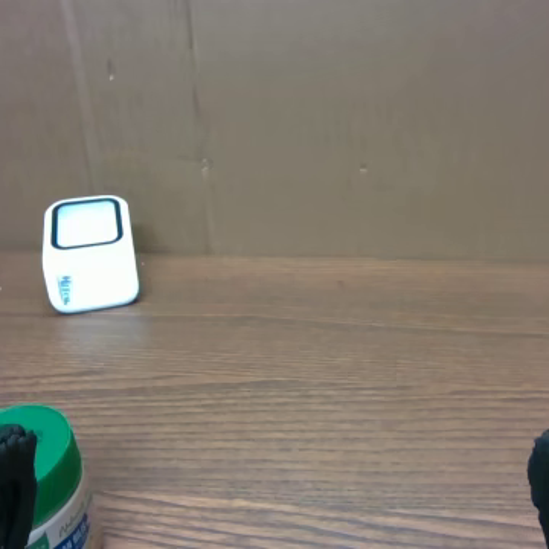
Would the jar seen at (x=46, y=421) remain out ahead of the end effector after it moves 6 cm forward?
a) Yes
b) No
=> a)
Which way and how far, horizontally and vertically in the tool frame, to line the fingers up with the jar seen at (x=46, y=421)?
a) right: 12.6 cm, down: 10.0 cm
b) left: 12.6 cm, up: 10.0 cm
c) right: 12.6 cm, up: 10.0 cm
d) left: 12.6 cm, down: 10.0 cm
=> d)
